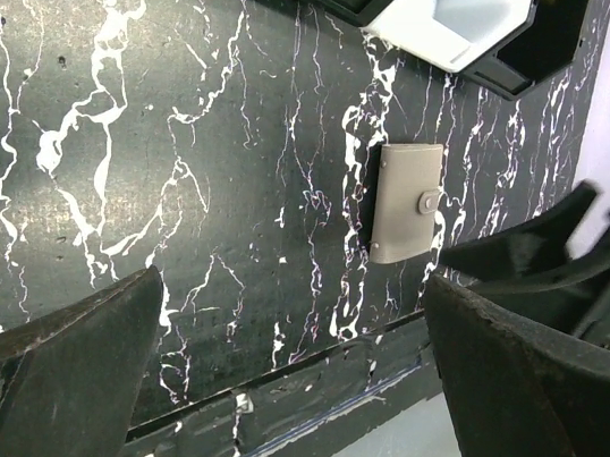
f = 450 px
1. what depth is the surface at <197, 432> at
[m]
It's 0.34 meters away.
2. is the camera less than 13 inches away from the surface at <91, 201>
yes
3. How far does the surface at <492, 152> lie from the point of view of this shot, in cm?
Depth: 52 centimeters.
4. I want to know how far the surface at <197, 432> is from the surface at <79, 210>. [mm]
Estimated: 196 millimeters.
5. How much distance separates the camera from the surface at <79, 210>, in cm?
24 centimeters.
